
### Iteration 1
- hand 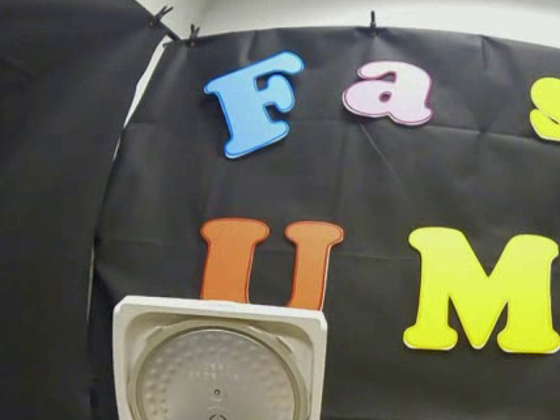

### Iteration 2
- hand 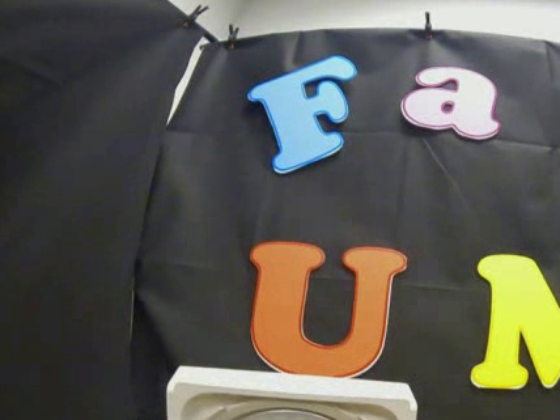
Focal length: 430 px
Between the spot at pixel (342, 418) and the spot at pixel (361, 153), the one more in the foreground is the spot at pixel (342, 418).
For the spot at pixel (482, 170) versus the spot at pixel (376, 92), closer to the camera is the spot at pixel (482, 170).
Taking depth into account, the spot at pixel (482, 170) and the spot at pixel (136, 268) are 75.3 centimetres apart.
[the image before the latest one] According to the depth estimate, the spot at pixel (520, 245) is 76.4 centimetres from the camera.
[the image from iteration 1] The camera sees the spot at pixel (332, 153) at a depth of 94.6 centimetres.
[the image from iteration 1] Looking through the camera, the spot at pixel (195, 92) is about 110.1 centimetres away.
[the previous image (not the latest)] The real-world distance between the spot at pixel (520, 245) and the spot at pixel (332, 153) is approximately 47.0 centimetres.
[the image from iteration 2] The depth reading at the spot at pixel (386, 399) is 30.5 centimetres.
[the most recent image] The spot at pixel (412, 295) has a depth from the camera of 73.0 centimetres.
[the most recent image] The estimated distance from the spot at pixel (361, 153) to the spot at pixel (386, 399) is 65.8 centimetres.
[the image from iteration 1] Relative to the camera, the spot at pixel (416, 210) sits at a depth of 85.2 centimetres.
